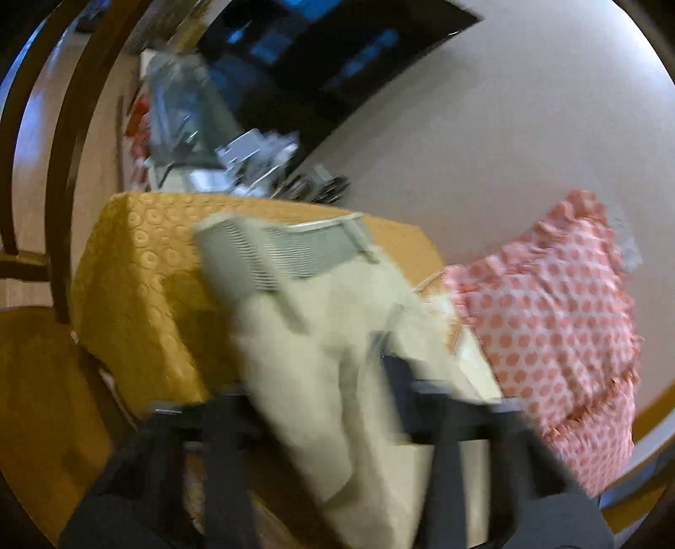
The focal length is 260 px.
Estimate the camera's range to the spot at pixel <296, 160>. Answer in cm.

61.4 cm

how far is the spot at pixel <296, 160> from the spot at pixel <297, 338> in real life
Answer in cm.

61.1 cm

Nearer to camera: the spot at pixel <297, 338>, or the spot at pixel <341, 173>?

The spot at pixel <297, 338>

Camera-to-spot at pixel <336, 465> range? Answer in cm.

8.0 cm

